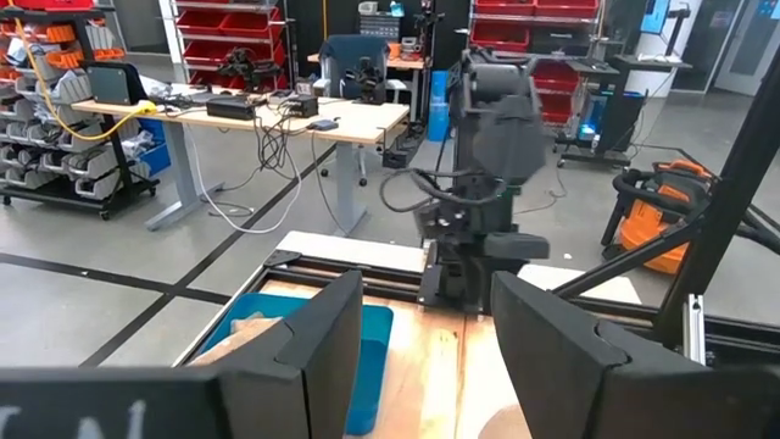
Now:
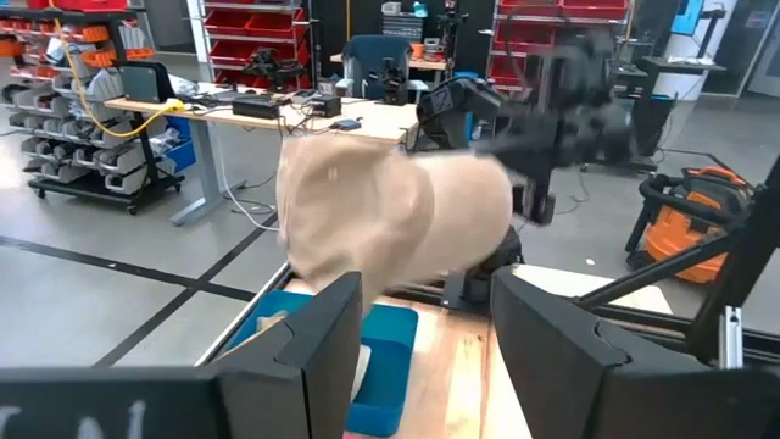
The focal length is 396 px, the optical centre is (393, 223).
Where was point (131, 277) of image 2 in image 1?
[104, 284]
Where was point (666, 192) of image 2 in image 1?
[638, 186]
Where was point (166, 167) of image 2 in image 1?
[140, 171]
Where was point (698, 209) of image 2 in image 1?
[669, 202]
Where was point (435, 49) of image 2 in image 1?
[412, 48]
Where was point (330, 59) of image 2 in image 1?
[307, 59]
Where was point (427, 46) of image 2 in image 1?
[404, 46]
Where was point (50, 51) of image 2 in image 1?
[11, 52]
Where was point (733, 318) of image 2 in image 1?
[695, 306]
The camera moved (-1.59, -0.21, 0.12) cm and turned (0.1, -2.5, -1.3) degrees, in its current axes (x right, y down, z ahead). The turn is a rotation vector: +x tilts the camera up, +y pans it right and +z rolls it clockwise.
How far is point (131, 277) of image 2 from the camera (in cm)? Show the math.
In image 1: (104, 284)
Lens distortion: small
Corrected for the turn = (104, 284) rotated by (-0.1, 2.5, 1.3) degrees = (128, 277)
Shift in x = 128 - 131 = -3 px, too small to triangulate
Estimated depth ~ 220.9 cm
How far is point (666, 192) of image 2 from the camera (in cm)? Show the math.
In image 1: (638, 186)
Lens distortion: small
Corrected for the turn = (638, 186) rotated by (-0.1, 2.5, 1.3) degrees = (663, 192)
Shift in x = 663 - 666 = -3 px, too small to triangulate
Estimated depth ~ 236.2 cm
